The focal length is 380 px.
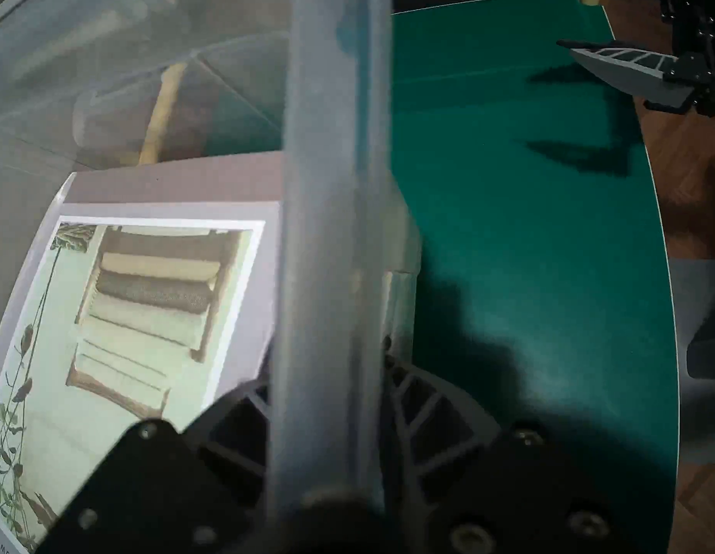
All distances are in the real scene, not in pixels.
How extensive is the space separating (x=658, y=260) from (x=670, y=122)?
120.7cm

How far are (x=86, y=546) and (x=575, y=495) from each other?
82mm

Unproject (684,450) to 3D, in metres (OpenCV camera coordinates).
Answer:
(0.886, 0.480, 0.862)

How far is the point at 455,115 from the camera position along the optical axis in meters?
0.450

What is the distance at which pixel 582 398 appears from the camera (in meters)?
0.342

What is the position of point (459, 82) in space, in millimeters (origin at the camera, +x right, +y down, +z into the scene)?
(133, -250, 459)

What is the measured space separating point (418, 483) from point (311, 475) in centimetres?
2.1

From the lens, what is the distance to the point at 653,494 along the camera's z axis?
0.970 feet

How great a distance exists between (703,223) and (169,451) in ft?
4.907

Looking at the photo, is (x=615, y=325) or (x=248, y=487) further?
(x=615, y=325)

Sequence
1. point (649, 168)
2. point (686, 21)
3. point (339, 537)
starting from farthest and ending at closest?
point (649, 168) → point (686, 21) → point (339, 537)

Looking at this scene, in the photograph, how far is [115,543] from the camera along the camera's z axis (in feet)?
0.163

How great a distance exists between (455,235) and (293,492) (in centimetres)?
38.3

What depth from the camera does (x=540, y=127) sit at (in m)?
0.415

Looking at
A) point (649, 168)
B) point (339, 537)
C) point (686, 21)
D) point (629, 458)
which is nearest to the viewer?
point (339, 537)

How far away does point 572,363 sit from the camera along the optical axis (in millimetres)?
352

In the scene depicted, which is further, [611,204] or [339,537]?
[611,204]

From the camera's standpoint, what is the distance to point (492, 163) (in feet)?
1.390

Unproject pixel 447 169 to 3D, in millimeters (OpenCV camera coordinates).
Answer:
(108, -127, 438)

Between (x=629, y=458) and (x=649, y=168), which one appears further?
(x=649, y=168)

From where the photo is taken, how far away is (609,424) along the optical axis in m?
0.328

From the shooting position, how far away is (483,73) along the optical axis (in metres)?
0.452

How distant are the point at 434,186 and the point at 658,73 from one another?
259mm
